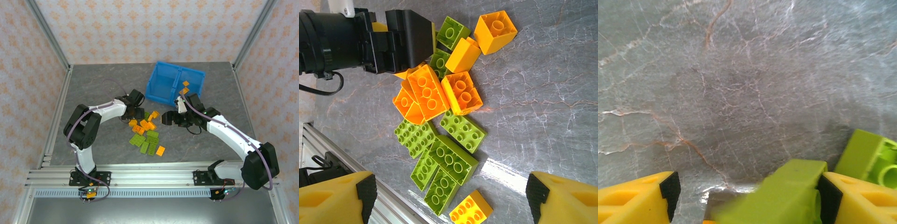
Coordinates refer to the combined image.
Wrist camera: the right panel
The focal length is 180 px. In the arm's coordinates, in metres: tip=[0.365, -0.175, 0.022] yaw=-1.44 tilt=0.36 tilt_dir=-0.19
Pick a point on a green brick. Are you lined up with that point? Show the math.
Green brick: at (794, 191)
Spot straight below the gripper: (747, 180)
Offset right in the image ~ 0.018 m
Offset up in the image ~ 0.002 m
Image right, in the arm's axes = (cos(yaw), sin(yaw)) = (cos(-1.44), sin(-1.44)) = (0.130, -0.991)
Image up, in the arm's axes = (-sin(yaw), cos(yaw)) = (0.991, 0.130)
Move = offset right * image right + offset up * image up = 0.018 * (0.130, -0.991) + 0.002 * (0.991, 0.130) = (0.004, -0.018) m
Goal = tip + move = (0.365, -0.175) + (0.004, -0.018) = (0.369, -0.193) m
Length of the move = sqrt(0.004**2 + (-0.018)**2) = 0.018 m
Lined up (within 0.02 m)? 0.018 < 0.02, so yes
